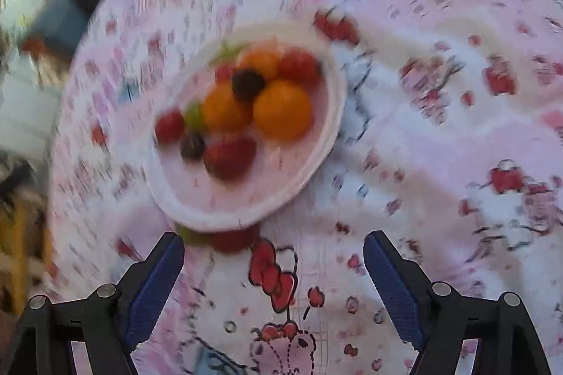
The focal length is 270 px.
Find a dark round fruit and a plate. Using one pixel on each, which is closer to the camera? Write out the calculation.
Dark round fruit: pixel (246, 81), depth ≈ 19.6 cm
Plate: pixel (202, 203), depth ≈ 21.8 cm
Depths: 19.6 < 21.8
Closer: dark round fruit
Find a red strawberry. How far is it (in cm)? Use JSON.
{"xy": [170, 123], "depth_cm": 24.5}
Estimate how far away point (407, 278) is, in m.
0.077
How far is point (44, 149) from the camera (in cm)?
183.7
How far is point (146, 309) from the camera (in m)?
0.073
